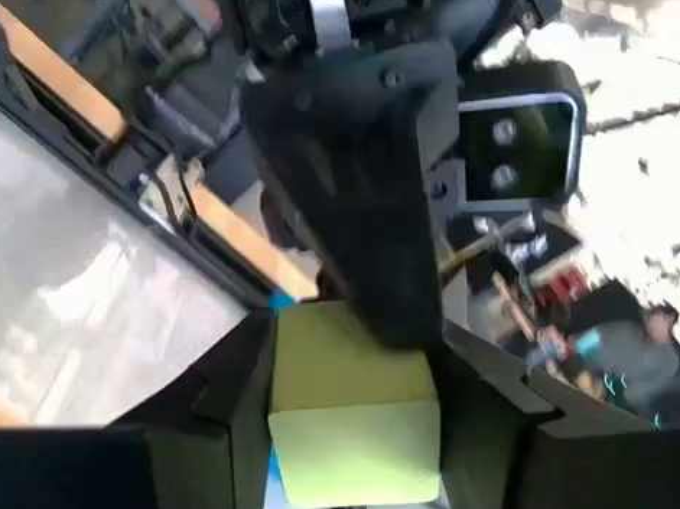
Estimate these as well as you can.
Question: From the camera, how far is pixel (498, 192) (inches)? Number only.
Answer: 7.6

Question: Camera distance of pixel (96, 418) (inches)? Number only.
Answer: 12.8

Question: Pixel (527, 268) is it farther from camera than pixel (527, 208)? (Y/N)
Answer: Y.

Question: From this vantage point, how far off is pixel (347, 146) (inches)? Number only.
Answer: 5.1

